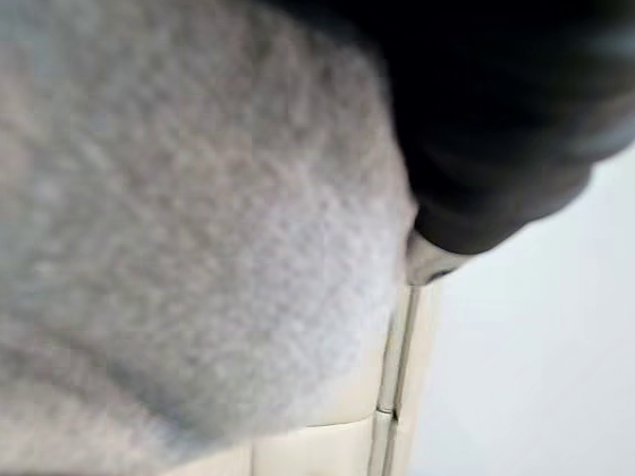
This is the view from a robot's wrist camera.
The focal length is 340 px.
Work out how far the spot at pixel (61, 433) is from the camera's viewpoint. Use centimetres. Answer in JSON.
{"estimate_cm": 5.6}
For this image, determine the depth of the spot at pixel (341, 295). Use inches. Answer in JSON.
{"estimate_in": 2.7}
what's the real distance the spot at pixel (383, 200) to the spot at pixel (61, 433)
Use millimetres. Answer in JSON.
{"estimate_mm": 68}
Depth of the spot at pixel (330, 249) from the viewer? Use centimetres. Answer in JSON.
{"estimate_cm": 6.5}
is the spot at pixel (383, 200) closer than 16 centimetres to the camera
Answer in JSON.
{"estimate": true}
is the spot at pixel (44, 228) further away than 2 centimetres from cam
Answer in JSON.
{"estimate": true}
